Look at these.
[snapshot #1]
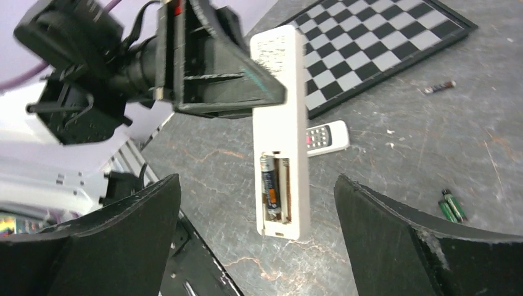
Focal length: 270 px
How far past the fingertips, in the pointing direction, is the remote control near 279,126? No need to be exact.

2 inches

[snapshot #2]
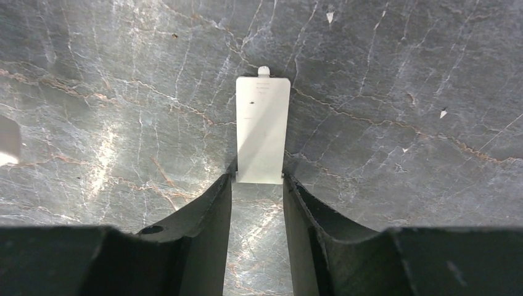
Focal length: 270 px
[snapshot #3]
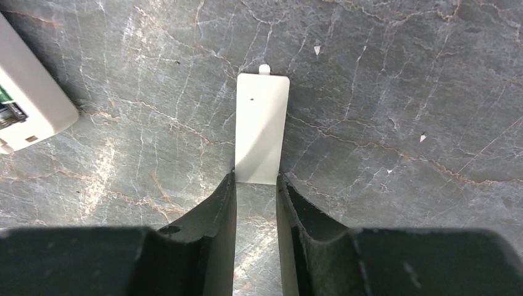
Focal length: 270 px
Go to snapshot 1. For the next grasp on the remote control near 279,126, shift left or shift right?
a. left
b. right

b

